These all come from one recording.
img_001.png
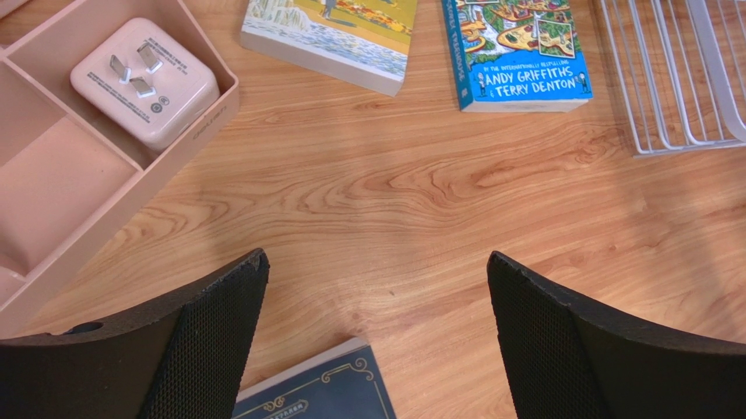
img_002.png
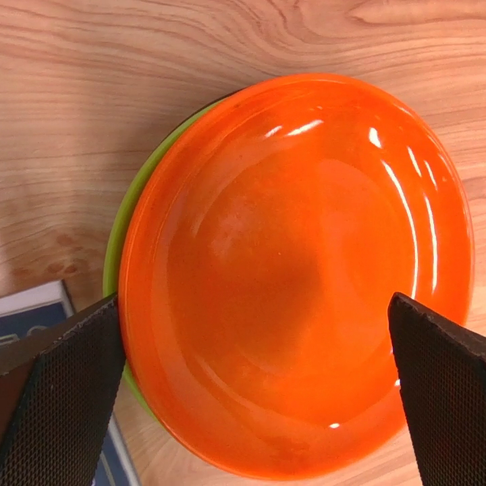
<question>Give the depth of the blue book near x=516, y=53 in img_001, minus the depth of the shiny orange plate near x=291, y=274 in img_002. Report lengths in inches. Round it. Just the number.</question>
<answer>7</answer>
